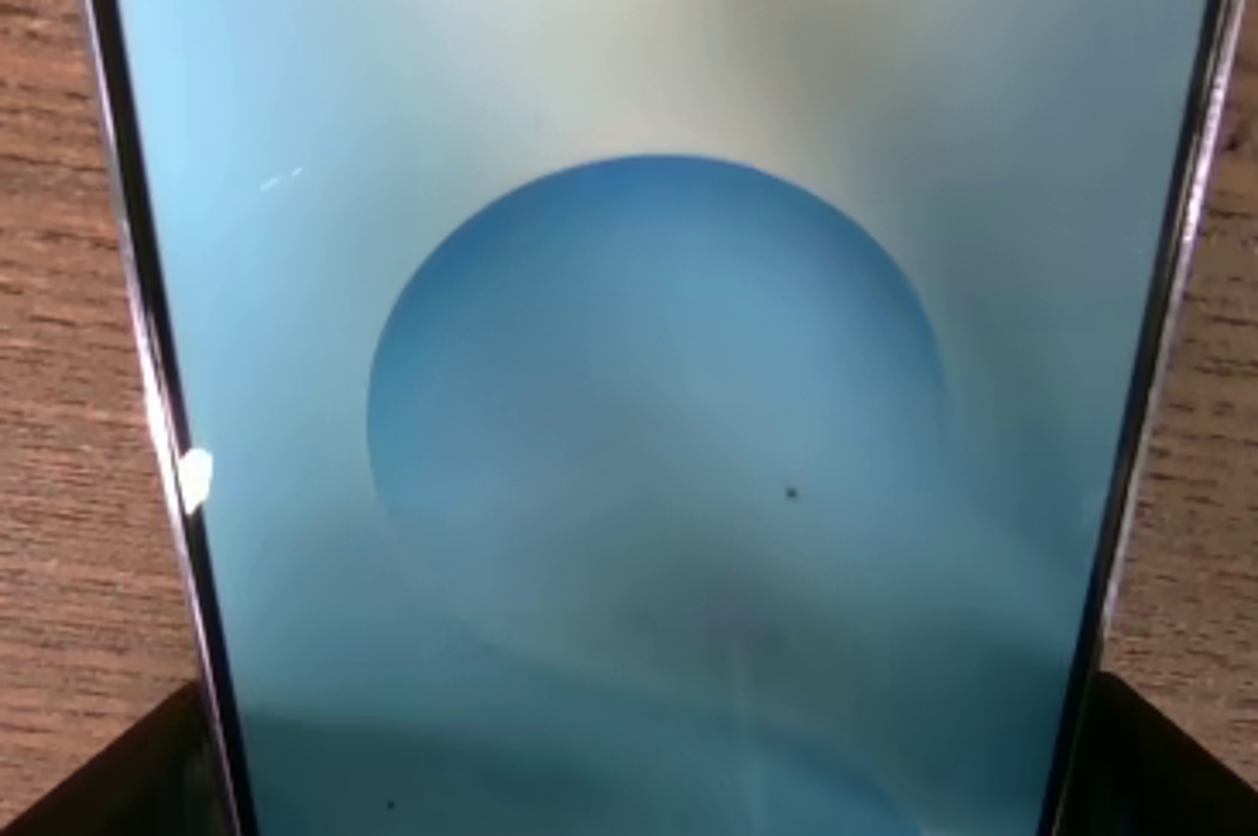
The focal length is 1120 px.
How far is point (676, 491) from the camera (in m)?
0.078
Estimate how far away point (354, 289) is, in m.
0.072
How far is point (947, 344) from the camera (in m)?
0.075
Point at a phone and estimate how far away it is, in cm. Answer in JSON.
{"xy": [663, 53], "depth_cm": 6.7}
